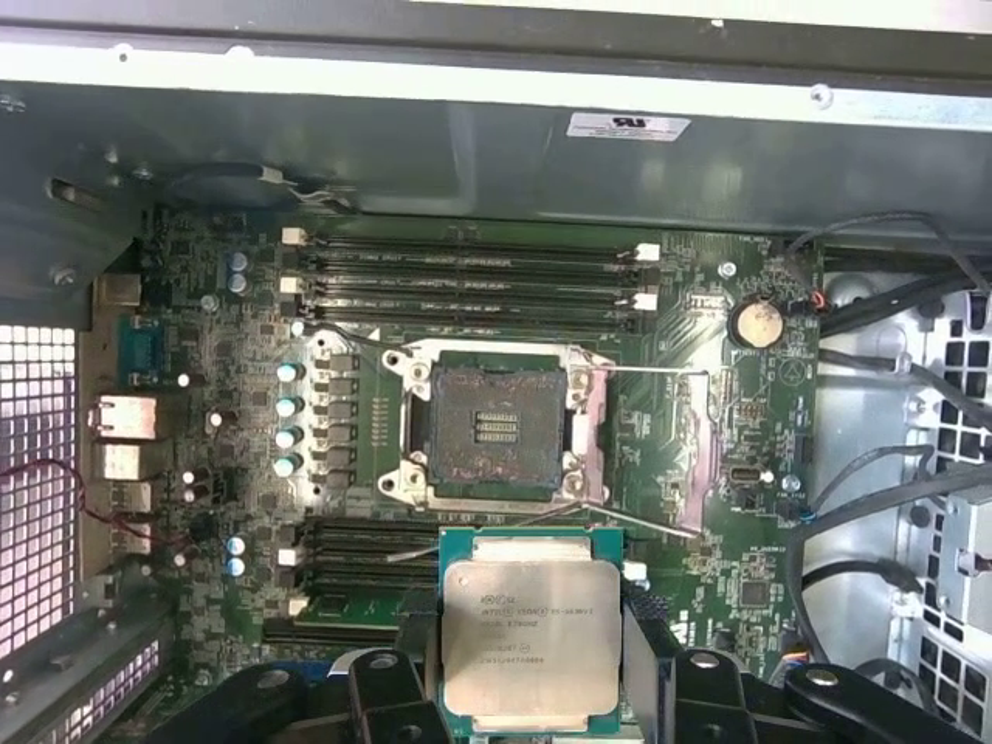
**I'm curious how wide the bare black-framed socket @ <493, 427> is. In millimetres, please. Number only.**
58

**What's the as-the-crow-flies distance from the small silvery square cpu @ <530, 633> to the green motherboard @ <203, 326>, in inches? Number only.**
8.2

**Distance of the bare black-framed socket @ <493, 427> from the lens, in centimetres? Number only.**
27.3

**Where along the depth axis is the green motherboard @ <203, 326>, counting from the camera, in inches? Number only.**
10.7

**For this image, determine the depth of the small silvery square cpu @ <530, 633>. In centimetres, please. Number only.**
14.3

